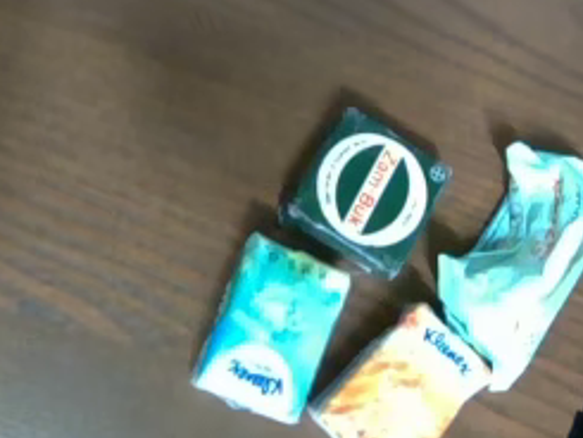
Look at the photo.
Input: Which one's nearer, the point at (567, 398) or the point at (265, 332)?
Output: the point at (265, 332)
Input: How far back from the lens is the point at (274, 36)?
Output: 41.5 centimetres
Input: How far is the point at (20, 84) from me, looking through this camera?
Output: 38.0 centimetres
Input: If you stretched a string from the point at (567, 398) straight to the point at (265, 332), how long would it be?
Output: 16.9 centimetres
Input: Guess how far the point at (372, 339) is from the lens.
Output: 40.2 centimetres
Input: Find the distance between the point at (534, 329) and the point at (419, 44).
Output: 16.2 centimetres
